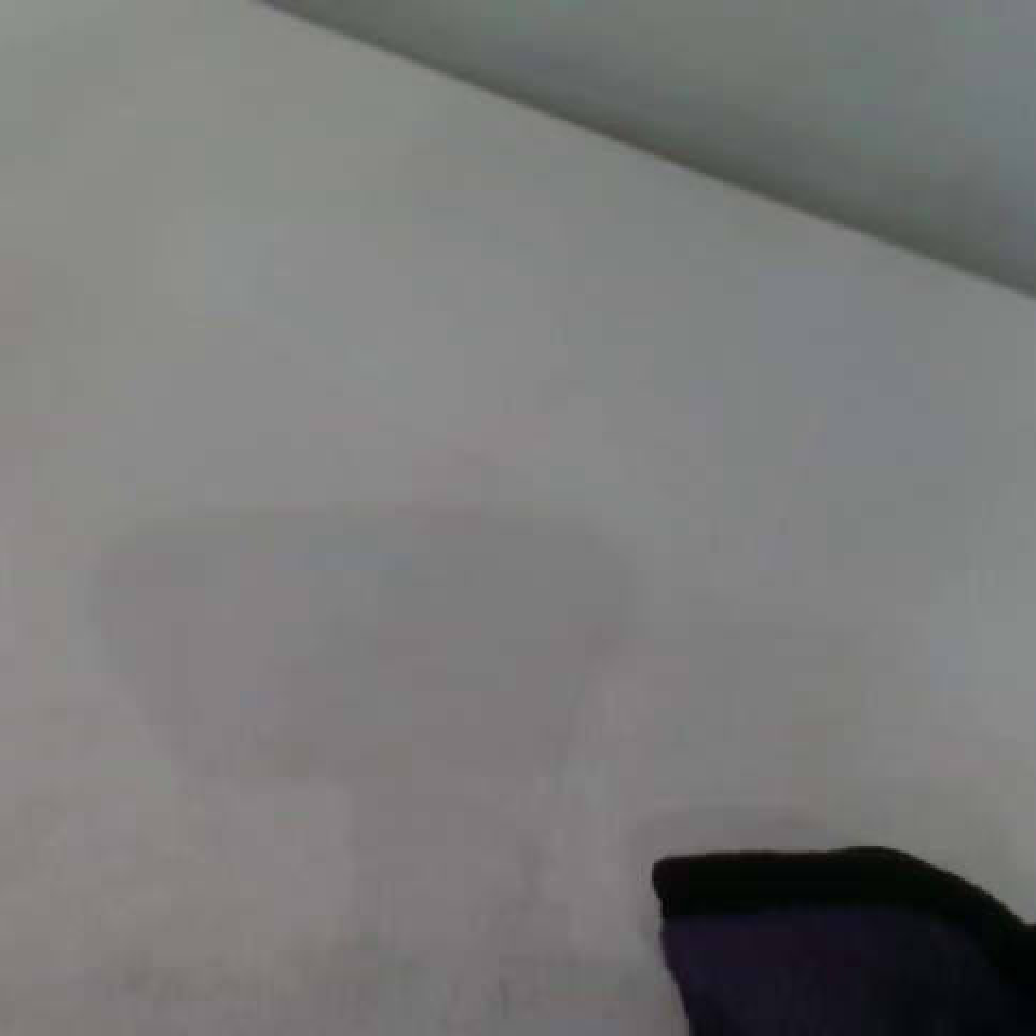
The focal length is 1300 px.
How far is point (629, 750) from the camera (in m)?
0.303
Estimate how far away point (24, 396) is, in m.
0.330
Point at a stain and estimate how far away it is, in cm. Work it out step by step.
Position in the image: (357, 646)
Opposite edges: (107, 652), (625, 638)
Apparent size = √((625 − 107)² + (652 − 638)²) = 518 px
Real size ≈ 12.0 cm
Distance from the camera = focal length × real size / apparent size = 1300 × 12.0 / 518 = 30.1 cm
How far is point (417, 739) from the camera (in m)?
0.296
